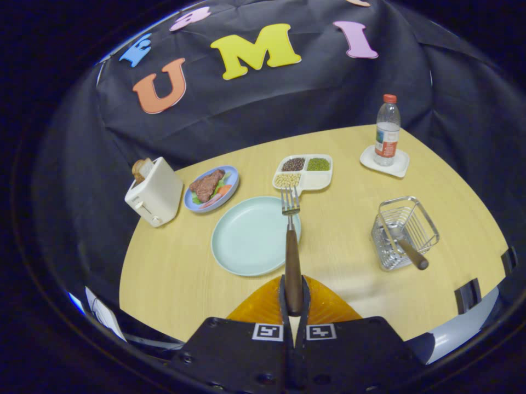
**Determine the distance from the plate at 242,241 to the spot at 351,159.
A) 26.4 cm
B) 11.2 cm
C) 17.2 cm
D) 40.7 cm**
D

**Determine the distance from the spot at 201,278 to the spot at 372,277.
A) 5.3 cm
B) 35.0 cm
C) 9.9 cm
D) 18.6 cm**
B

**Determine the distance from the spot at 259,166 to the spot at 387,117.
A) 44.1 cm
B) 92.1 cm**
A

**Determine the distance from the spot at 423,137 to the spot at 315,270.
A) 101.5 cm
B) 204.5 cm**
A

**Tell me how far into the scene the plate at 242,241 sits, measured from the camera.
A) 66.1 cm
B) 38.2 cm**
B

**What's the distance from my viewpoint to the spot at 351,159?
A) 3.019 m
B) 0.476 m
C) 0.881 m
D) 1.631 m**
B

